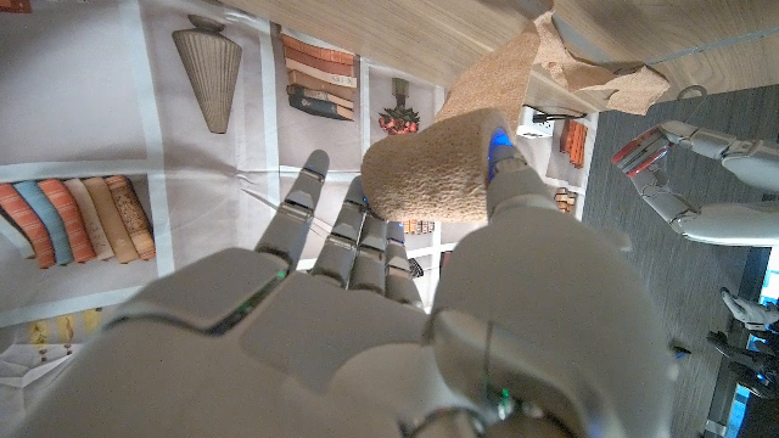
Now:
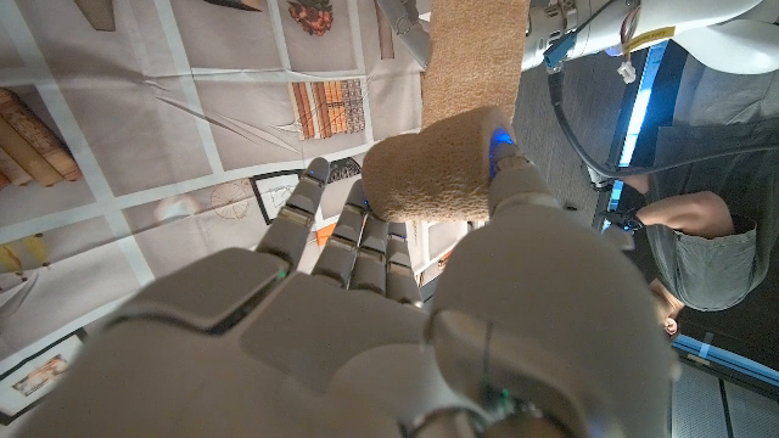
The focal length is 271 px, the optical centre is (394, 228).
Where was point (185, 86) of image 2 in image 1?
[270, 181]
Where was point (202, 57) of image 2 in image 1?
[291, 157]
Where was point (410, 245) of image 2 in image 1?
hidden
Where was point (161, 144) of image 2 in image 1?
[233, 231]
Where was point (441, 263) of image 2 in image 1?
hidden
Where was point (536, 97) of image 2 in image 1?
[628, 209]
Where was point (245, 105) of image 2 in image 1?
[319, 200]
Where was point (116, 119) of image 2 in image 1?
[201, 207]
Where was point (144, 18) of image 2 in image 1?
[251, 124]
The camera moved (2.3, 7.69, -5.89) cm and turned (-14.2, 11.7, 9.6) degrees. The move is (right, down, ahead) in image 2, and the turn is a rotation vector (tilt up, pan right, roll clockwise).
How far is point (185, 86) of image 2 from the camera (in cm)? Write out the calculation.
Same point in image 1: (270, 181)
Lens distortion: small, but non-square pixels can throw off triangulation
Depth by eye ≈ 43.3 cm
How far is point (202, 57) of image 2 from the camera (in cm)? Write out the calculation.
Same point in image 1: (291, 157)
Lens distortion: small, but non-square pixels can throw off triangulation
Depth by eye ≈ 43.3 cm
